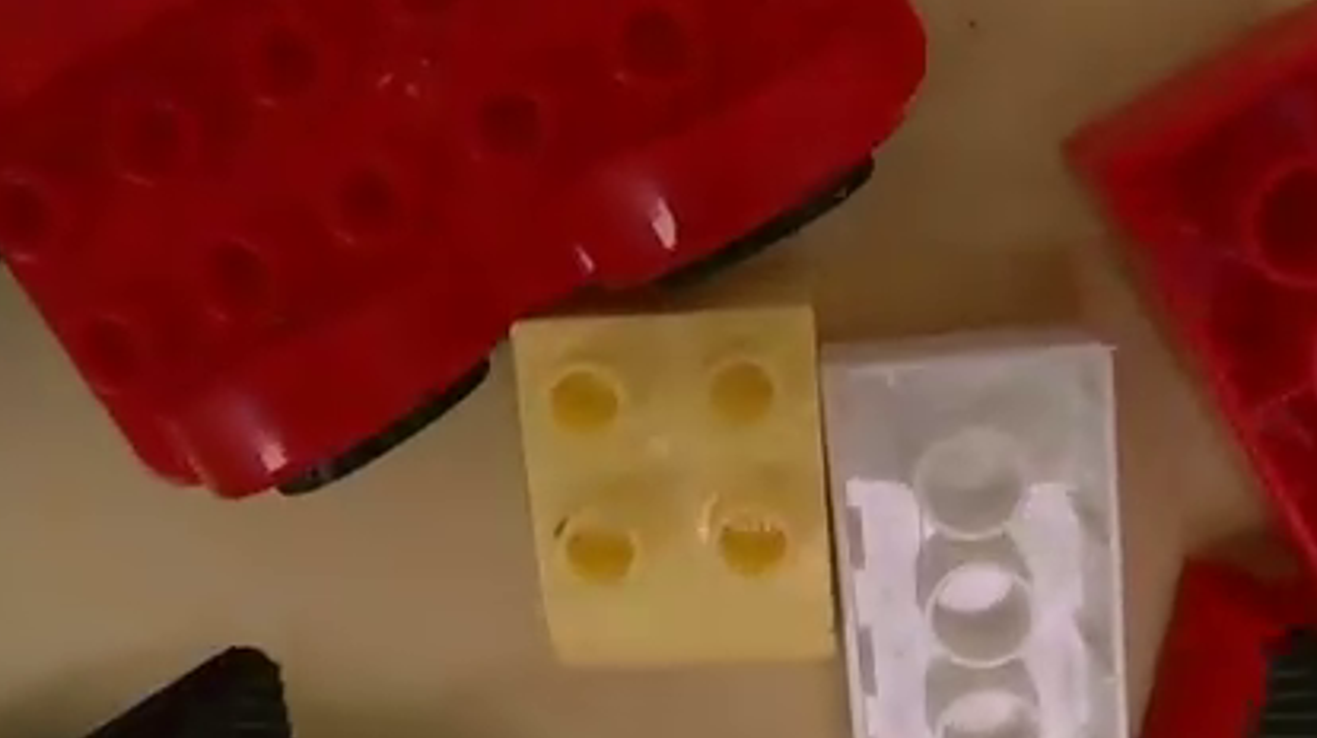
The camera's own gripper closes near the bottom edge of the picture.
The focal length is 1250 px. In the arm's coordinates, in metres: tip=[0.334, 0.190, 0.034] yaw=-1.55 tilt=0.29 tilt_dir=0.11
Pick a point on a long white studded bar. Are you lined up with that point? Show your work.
Long white studded bar: pixel (984, 663)
Spot straight below the gripper: (787, 524)
Gap right in the picture ≈ 0.022 m
Gap up in the picture ≈ -0.019 m
Picture right, in the arm's axes = (cos(yaw), sin(yaw)) = (cos(-1.55), sin(-1.55)) = (0.021, -1.000)
Picture up, in the arm's axes = (-sin(yaw), cos(yaw)) = (1.000, 0.021)
Move = gap right × picture right + gap up × picture up = 0.022 × (0.021, -1.000) + (-0.019) × (1.000, 0.021) = (-0.019, -0.022) m
New position = tip + move = (0.334, 0.190) + (-0.019, -0.022) = (0.315, 0.168) m
Distance to move = √((-0.019)² + (-0.022)²) = 0.029 m
Lined up (within 0.02 m)? 0.029 ≥ 0.02, so no
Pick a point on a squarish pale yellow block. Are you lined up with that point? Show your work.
Squarish pale yellow block: pixel (679, 488)
Spot straight below the gripper: (787, 524)
Gap right in the picture ≈ -0.012 m
Gap up in the picture ≈ 0.003 m
Picture right, in the arm's axes = (cos(yaw), sin(yaw)) = (cos(-1.55), sin(-1.55)) = (0.021, -1.000)
Picture up, in the arm's axes = (-sin(yaw), cos(yaw)) = (1.000, 0.021)
Move = gap right × picture right + gap up × picture up = -0.012 × (0.021, -1.000) + 0.003 × (1.000, 0.021) = (0.003, 0.012) m
New position = tip + move = (0.334, 0.190) + (0.003, 0.012) = (0.337, 0.202) m
Distance to move = √(0.003² + 0.012²) = 0.012 m
Lined up (within 0.02 m)? 0.012 < 0.02, so yes
